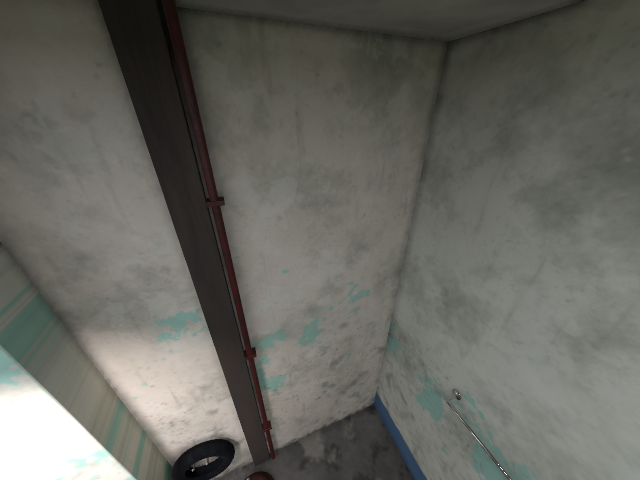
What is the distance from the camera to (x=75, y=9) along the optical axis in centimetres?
51.5

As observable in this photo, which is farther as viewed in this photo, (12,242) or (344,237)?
(344,237)

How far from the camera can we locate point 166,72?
23.21 inches

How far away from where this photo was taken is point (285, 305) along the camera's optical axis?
3.754 feet

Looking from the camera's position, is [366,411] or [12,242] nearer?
[12,242]

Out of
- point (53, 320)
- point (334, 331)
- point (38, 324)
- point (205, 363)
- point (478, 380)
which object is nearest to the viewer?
point (38, 324)

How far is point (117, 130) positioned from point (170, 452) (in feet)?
5.531

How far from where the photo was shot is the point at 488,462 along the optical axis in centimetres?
102.7

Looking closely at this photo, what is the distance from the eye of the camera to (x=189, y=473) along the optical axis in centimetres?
144.0

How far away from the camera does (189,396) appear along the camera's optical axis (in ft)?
3.871

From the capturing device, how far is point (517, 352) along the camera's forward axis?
826 millimetres

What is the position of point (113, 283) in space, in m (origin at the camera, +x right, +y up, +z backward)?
(-0.713, -0.150, -0.802)

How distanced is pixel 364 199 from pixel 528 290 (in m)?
0.654

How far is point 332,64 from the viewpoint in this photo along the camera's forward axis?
75.0 centimetres

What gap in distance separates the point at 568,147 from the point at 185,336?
145.8cm

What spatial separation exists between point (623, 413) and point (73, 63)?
1.624 meters

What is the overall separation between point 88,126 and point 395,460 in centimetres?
252.6

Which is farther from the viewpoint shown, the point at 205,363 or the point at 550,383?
the point at 205,363

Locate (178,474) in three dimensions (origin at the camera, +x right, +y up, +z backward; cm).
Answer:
(-79.6, -131.8, -130.6)

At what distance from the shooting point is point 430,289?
1.165 m

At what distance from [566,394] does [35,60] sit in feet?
5.462

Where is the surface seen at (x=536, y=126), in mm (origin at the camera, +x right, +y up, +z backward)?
(618, 324, -663)

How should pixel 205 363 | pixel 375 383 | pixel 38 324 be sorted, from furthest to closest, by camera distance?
pixel 375 383 > pixel 205 363 > pixel 38 324
